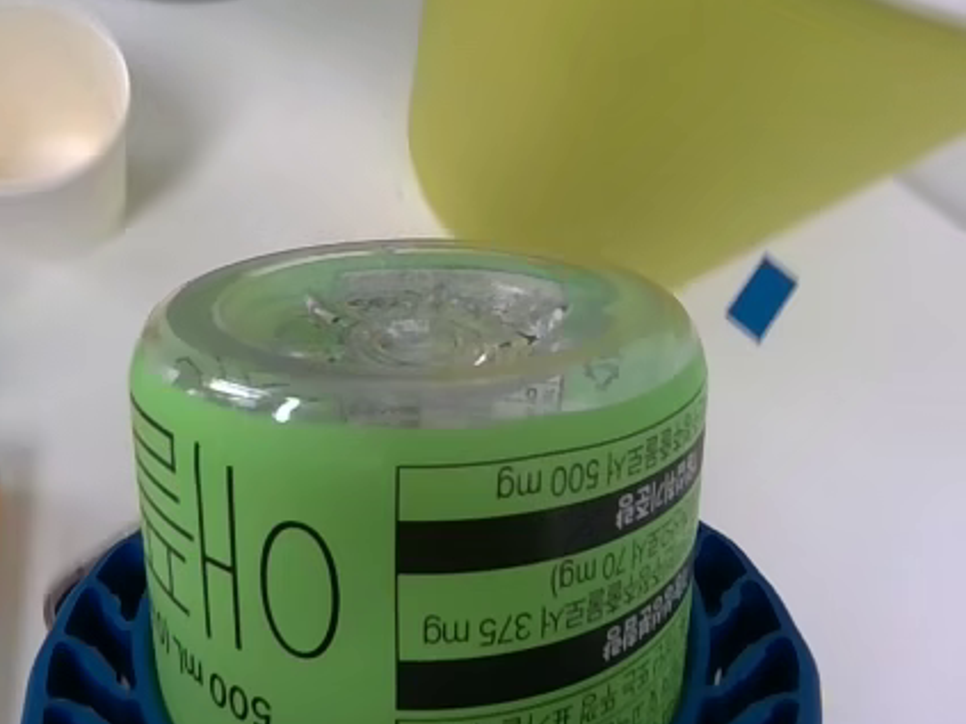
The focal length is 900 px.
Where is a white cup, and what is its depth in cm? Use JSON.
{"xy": [30, 119], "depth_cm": 33.9}
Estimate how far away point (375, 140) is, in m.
0.386
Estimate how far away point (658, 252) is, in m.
0.314
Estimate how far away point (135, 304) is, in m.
0.339
